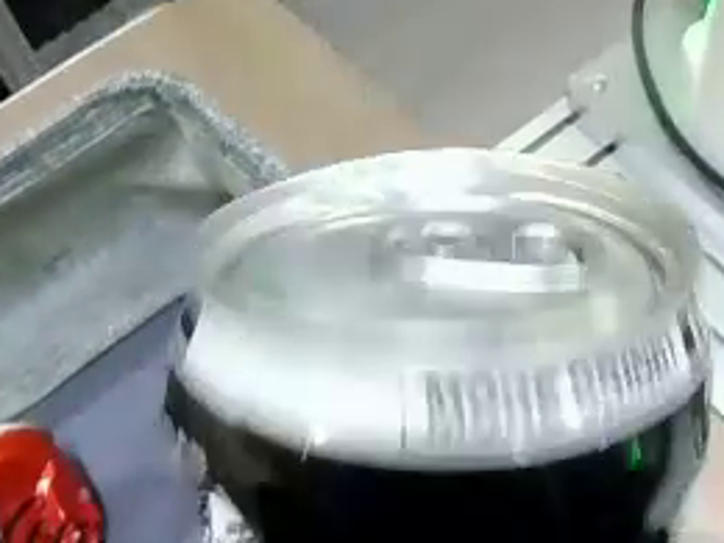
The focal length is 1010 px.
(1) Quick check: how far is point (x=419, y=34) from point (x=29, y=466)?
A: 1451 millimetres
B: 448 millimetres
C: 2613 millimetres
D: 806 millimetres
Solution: A
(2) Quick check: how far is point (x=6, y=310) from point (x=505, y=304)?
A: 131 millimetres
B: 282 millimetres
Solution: B
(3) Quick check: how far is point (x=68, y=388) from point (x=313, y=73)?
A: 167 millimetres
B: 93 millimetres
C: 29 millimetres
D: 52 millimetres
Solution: A
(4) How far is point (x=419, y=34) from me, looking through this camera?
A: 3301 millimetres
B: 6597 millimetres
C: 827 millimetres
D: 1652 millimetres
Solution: D
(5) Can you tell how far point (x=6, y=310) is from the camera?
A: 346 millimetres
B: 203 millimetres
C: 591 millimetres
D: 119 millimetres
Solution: A
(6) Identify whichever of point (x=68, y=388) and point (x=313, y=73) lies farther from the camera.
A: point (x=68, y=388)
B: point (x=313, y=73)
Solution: B
